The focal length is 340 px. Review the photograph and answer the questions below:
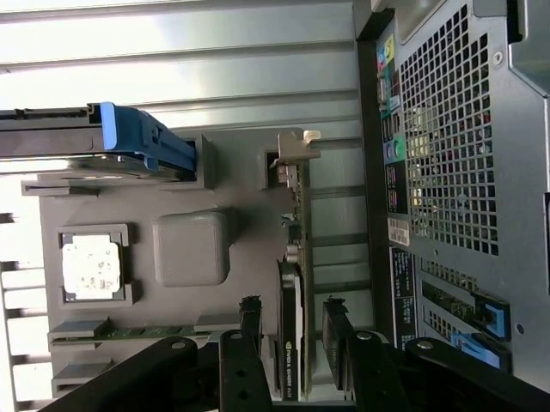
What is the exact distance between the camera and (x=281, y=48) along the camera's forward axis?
27.4 cm

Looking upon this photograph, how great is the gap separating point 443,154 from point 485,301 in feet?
0.253

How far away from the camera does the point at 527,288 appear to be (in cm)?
12.5

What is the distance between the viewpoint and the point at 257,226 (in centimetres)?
27.8

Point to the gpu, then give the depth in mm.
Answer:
(290, 353), 205 mm

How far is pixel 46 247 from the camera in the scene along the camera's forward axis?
0.273 m

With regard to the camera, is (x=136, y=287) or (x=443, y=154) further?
(x=136, y=287)

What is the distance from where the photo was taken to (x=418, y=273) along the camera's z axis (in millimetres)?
262

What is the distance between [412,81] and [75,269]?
27.5 cm

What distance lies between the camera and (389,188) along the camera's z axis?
10.10 inches

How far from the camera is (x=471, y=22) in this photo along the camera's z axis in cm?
14.5

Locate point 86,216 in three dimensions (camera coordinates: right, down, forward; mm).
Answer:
(-152, 5, 273)

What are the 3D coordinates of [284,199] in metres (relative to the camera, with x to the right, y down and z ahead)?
(0.009, -0.009, 0.277)

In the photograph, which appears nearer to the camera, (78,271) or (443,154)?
(443,154)

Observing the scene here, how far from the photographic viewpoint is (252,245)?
10.94 inches

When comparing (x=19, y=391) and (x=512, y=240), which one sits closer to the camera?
(x=512, y=240)

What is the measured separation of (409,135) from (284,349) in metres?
0.156

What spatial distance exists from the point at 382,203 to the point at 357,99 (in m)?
0.088
